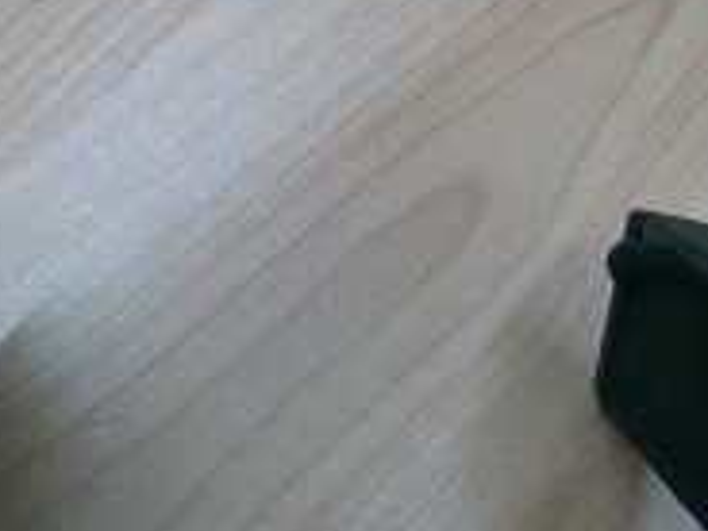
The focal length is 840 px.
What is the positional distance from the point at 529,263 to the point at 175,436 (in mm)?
51

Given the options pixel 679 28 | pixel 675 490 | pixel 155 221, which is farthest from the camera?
pixel 679 28

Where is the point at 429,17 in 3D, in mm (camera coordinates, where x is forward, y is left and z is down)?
(130, -11, -37)

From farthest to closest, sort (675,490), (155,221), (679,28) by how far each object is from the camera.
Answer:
(679,28), (155,221), (675,490)

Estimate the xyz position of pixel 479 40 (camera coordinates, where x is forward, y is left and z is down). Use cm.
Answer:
(13.0, -1.8, -3.4)

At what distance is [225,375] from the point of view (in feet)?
0.334

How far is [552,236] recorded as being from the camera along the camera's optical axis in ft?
0.382

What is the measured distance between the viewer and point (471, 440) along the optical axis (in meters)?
0.103

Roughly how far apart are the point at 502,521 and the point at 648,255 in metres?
0.034

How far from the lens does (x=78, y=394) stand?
0.321 ft

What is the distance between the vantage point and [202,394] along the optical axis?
0.100m

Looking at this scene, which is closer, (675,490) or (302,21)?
(675,490)

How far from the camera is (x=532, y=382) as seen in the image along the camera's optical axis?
0.107 m

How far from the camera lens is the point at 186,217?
11.0cm

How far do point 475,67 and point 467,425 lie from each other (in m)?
0.054

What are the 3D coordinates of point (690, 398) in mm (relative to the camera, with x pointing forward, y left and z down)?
(85, -32, 13)

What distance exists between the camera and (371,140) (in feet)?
0.391

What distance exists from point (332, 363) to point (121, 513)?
0.102ft

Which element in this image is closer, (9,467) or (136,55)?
(9,467)

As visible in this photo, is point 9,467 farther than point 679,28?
No

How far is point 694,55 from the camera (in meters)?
0.133

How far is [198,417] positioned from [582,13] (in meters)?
0.085
